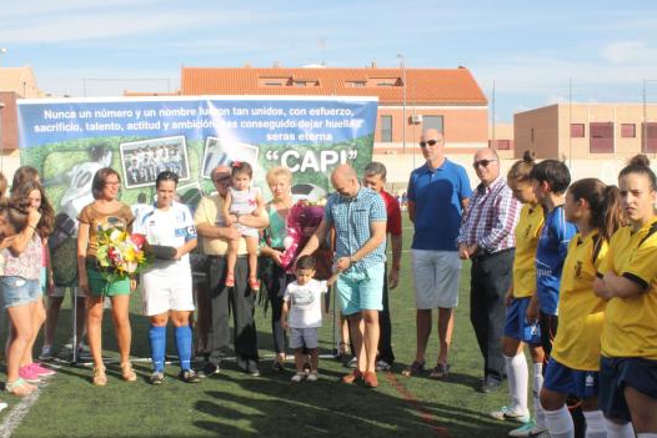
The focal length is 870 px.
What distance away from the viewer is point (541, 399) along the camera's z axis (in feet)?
16.1

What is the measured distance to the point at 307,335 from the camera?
771cm

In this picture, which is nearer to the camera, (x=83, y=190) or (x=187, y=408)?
(x=187, y=408)

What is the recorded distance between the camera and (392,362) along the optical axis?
27.6ft

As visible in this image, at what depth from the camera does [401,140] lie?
6228 centimetres

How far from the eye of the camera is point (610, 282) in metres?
4.13

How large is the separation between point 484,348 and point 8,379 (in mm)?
4069

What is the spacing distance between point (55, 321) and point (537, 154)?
6620cm

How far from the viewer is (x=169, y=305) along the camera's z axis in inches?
305

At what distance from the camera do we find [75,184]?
8680 mm

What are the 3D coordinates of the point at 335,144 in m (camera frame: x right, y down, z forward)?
(0.07, -0.77, 8.93)

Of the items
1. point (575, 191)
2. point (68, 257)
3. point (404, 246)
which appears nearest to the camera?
point (575, 191)

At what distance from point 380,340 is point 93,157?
3.40 metres

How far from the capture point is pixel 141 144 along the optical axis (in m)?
8.75

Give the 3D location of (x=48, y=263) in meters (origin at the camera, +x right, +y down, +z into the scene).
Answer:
(-2.80, 0.45, 8.65)

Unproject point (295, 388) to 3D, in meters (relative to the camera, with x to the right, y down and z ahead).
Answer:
(-0.29, 1.47, 7.51)

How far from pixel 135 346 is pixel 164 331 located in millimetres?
1844

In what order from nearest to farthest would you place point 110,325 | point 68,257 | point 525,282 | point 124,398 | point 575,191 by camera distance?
point 575,191, point 525,282, point 124,398, point 68,257, point 110,325

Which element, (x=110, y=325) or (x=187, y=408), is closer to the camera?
(x=187, y=408)

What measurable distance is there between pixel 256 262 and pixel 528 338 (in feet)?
10.4

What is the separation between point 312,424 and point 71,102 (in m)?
4.29

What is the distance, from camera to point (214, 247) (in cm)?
810

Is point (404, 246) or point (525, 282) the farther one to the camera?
point (404, 246)
